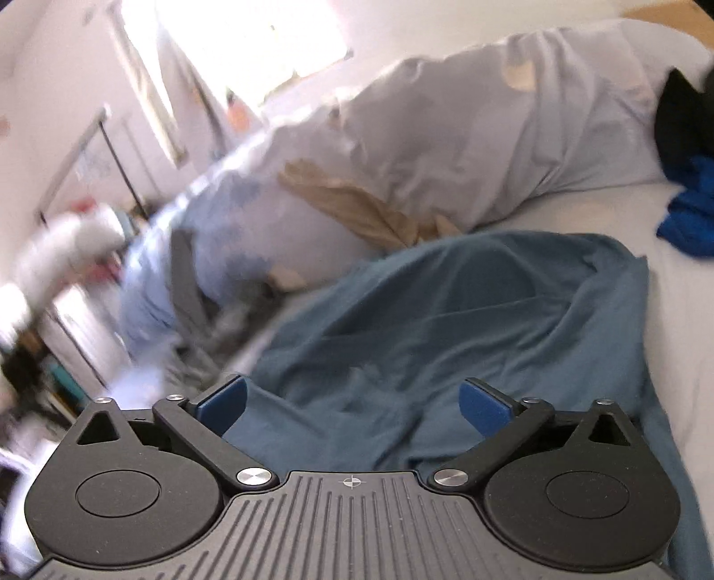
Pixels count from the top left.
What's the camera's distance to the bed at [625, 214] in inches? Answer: The distance between the camera and the bed at [625, 214] comes out to 13.4 in.
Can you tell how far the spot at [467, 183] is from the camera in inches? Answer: Looking through the camera, the spot at [467, 183] is about 18.6 in away.
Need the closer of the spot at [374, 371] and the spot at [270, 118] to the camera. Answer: Between the spot at [270, 118] and the spot at [374, 371], the nearer to the camera turns out to be the spot at [374, 371].
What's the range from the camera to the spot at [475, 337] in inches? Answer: The spot at [475, 337] sits 11.2 in from the camera.
